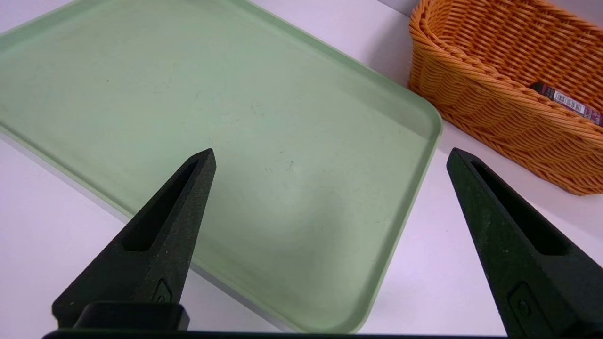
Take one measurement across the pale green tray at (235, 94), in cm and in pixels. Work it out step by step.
Physical size ≈ 38.4 cm
Edge pixels: (21, 25), (399, 240)
Size in pixels = √((399 − 21)² + (240 − 25)²) = 435 px
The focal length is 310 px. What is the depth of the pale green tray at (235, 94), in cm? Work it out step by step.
Depth = focal length × physical size ÷ size in pixels = 310 × 38.4 ÷ 435 = 27.4 cm
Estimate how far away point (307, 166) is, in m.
0.27
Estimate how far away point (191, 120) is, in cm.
27.2
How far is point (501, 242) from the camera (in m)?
0.08
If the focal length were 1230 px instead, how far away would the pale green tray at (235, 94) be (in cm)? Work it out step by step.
Depth = focal length × physical size ÷ size in pixels = 1230 × 38.4 ÷ 435 = 108.6 cm
